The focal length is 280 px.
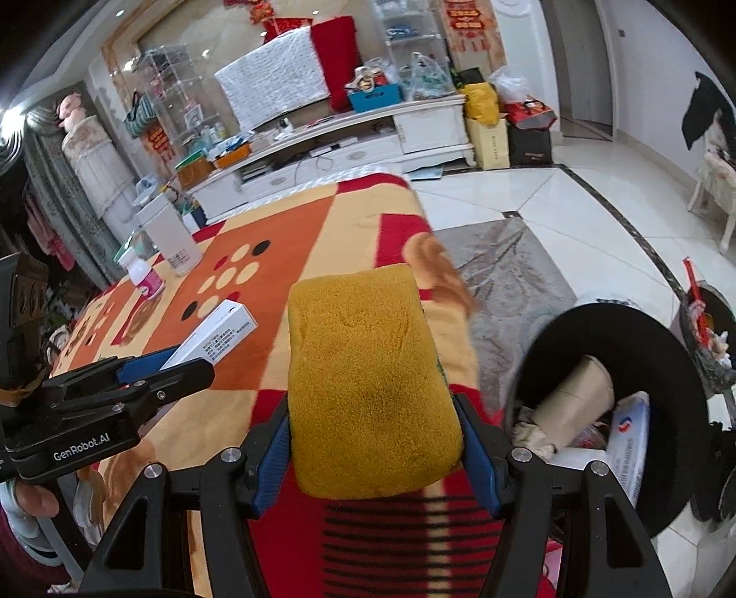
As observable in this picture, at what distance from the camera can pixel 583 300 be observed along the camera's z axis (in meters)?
0.541

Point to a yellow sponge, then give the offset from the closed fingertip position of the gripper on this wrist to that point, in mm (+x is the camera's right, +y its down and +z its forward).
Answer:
(368, 391), offset (-2, -14, -32)

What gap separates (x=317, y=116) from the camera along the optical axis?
1576 millimetres

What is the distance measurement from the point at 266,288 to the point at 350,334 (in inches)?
8.84

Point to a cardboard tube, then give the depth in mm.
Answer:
(575, 391), 213 mm

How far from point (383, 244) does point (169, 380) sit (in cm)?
23.8

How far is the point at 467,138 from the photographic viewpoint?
4.512ft

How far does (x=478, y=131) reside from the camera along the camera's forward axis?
4.146 ft

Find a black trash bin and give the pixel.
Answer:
(669, 406)

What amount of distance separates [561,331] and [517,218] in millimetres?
1097

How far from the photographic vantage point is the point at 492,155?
1365mm

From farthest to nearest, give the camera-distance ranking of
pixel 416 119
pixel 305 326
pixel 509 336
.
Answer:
pixel 416 119
pixel 509 336
pixel 305 326

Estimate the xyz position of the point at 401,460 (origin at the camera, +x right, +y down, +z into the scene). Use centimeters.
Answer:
(1.0, 4.4, 8.6)

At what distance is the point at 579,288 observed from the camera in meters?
0.751

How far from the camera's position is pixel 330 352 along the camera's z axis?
10.6 centimetres

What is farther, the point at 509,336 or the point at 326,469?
the point at 509,336

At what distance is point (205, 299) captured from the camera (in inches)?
13.03

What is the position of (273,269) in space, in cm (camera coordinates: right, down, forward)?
(-11.7, -6.9, 32.4)

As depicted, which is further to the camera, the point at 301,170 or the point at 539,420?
the point at 301,170
